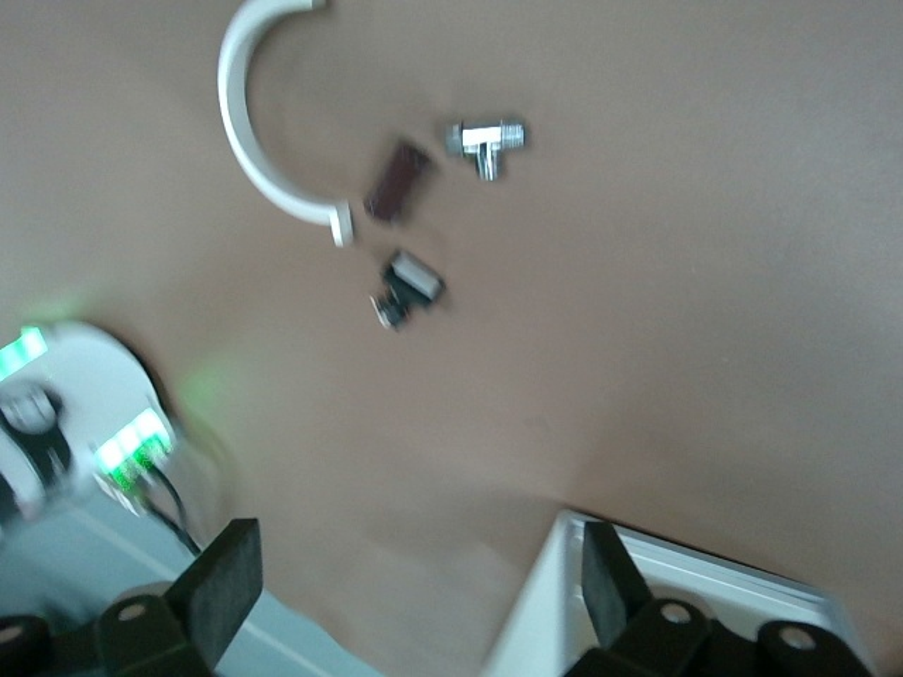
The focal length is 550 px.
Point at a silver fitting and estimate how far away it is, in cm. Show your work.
Location: (481, 141)
Edge pixels: (486, 123), (486, 179)
Size in pixels = 179 − 123 = 56 px
Actual size ≈ 3.9 cm
Distance from the camera = focal length × actual size ÷ size in pixels = 550 × 3.9 ÷ 56 = 38.3 cm
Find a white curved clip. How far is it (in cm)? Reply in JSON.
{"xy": [287, 193], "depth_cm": 44.4}
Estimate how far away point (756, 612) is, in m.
0.547
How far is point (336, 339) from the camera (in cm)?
52.9
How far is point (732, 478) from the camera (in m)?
0.504
